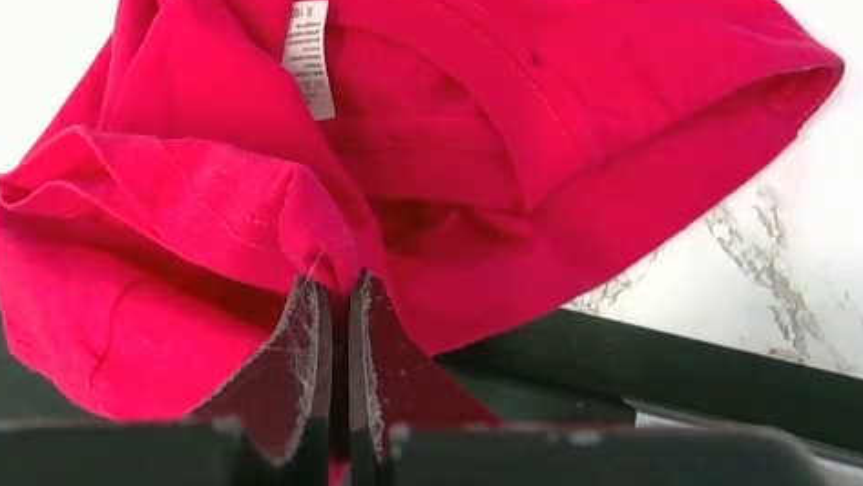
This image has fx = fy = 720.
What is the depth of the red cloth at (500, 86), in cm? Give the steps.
Real size ~ 25.5 cm
Edges: (77, 86), (832, 86)
Size in the image = 832 - 77 = 755 px
Depth = focal length * real size / size in the image = 720 * 25.5 / 755 = 24.3 cm
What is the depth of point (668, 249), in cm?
23.2
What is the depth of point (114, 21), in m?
0.274
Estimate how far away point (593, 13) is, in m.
0.225
